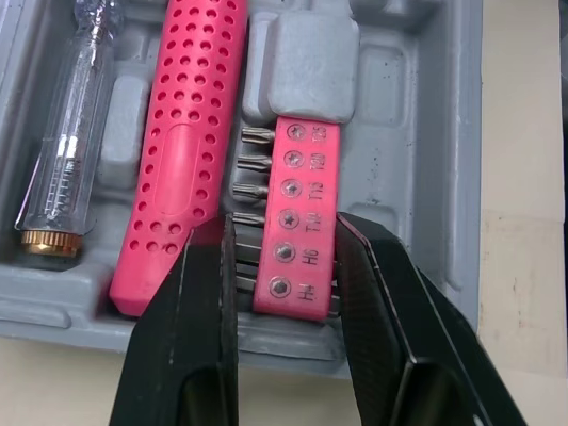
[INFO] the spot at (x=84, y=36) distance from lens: 0.109 m.
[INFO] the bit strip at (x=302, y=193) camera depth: 0.100 m.
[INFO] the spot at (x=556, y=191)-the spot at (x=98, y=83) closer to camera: The spot at (x=98, y=83).
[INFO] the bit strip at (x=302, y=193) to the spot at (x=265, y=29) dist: 0.049 m.
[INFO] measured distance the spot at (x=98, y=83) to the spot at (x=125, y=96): 0.007 m.
